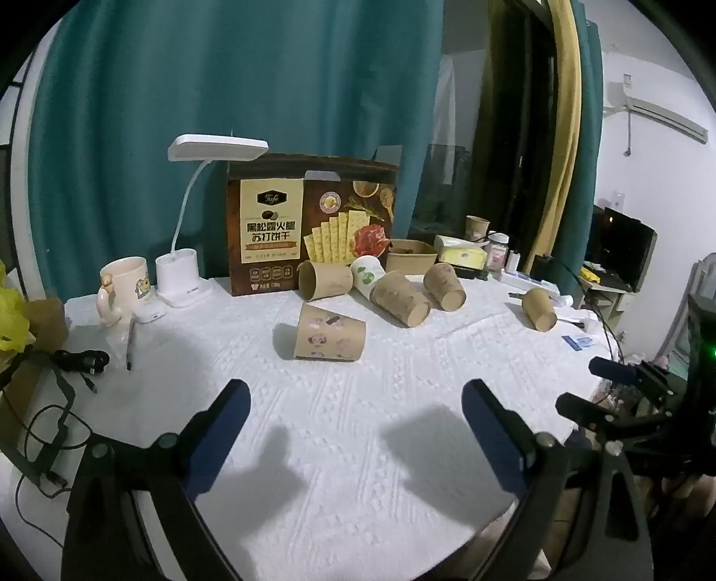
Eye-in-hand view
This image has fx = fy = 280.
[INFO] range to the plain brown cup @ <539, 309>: 18.6 inches
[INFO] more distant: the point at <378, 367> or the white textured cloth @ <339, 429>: the point at <378, 367>
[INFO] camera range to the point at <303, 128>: 19.2 inches
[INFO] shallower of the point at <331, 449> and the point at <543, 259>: the point at <331, 449>
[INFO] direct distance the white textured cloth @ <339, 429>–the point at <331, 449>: 1.1 inches
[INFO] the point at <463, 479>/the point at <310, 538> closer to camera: the point at <310, 538>
